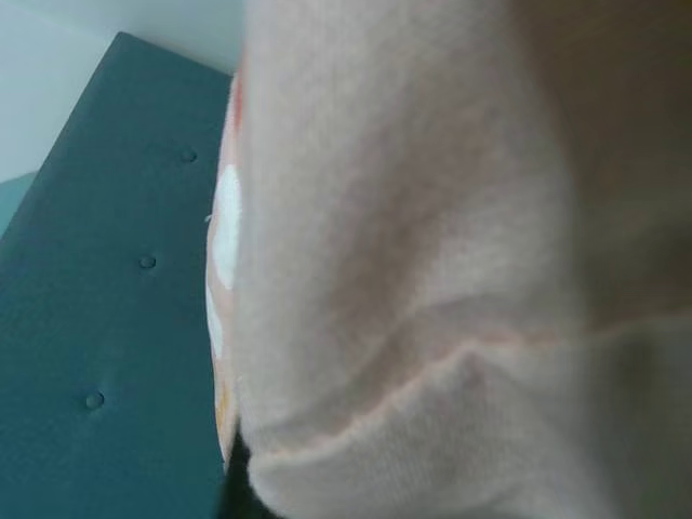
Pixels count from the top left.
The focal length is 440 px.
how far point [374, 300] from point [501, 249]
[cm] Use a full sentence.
As the crow flies, point [374, 300] to point [501, 249] is 2cm.
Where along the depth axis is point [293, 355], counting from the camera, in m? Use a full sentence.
The depth of point [293, 355] is 0.06m.
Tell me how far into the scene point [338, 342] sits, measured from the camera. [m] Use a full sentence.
From where the picture was taken, point [338, 342] is about 0.06m away.
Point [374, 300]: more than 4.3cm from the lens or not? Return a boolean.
True
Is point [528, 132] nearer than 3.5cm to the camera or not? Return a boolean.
False
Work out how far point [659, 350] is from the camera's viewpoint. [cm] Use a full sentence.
Point [659, 350] lies at roughly 5cm from the camera.
